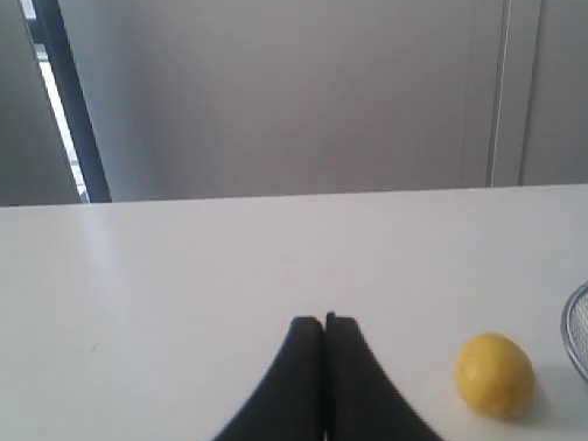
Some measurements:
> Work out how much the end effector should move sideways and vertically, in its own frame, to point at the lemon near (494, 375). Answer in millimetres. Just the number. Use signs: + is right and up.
123, -180
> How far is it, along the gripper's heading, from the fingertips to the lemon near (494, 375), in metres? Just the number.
0.234
